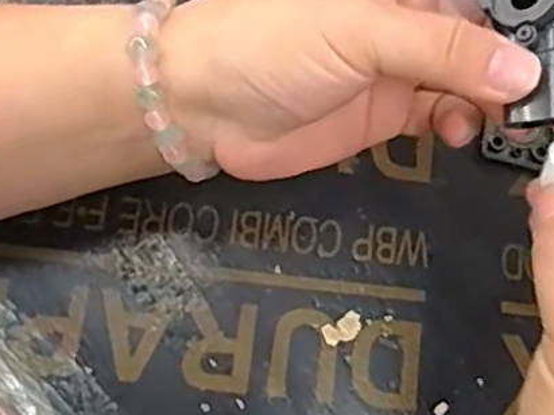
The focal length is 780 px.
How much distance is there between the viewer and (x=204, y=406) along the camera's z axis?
1.077 ft

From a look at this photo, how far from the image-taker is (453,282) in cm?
34.2

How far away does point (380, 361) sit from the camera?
1.099 ft

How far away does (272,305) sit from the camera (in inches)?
13.31

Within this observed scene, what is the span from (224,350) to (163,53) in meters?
0.14

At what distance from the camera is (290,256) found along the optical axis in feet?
1.13

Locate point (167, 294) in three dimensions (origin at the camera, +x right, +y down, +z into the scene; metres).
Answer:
(-0.046, 0.036, 0.338)

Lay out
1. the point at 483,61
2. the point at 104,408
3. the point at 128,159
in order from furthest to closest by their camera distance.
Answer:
the point at 104,408, the point at 128,159, the point at 483,61

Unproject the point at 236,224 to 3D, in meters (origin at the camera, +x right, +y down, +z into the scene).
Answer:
(-0.017, 0.007, 0.344)

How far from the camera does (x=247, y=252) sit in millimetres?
342

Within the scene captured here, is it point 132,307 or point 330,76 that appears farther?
point 132,307

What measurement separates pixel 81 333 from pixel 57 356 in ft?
0.04

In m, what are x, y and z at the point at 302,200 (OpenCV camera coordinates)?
(0.012, -0.004, 0.348)

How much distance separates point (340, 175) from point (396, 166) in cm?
2.6

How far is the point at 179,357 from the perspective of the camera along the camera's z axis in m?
0.33

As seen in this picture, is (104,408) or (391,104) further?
(104,408)

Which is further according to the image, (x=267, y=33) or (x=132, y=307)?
(x=132, y=307)

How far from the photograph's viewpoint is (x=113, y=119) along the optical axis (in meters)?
0.26

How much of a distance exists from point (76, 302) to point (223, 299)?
61mm

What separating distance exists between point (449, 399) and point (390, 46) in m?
0.17

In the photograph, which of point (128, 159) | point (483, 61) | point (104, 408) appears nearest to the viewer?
point (483, 61)

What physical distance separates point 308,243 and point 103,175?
98 mm

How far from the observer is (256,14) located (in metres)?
0.24
